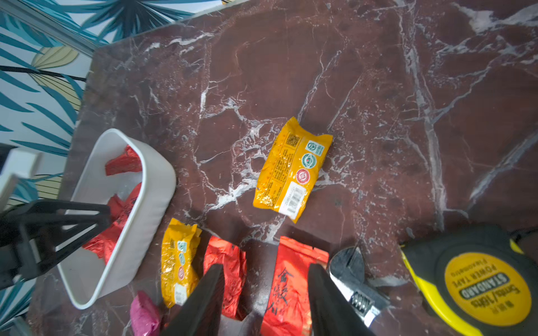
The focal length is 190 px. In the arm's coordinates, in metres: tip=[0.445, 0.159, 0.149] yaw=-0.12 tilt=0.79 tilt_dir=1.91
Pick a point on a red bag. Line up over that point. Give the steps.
Red bag: pixel (288, 316)
Going straight down, the gripper lands at: (313, 239)
Gap right in the image ≈ -0.029 m
Gap up in the image ≈ -0.074 m
Image right, in the arm's axes = (cos(yaw), sin(yaw)) = (cos(-0.12), sin(-0.12)) = (0.993, -0.120)
Image up, in the arm's axes = (-sin(yaw), cos(yaw)) = (0.120, 0.993)
Move = gap right × image right + gap up × image up = -0.029 × (0.993, -0.120) + (-0.074) × (0.120, 0.993) = (-0.038, -0.070) m
New position = tip + move = (0.445, 0.159) + (-0.038, -0.070) = (0.407, 0.089) m
Distance to move = √((-0.038)² + (-0.070)²) = 0.080 m
Already lined up (within 0.02 m)? 0.080 ≥ 0.02, so no
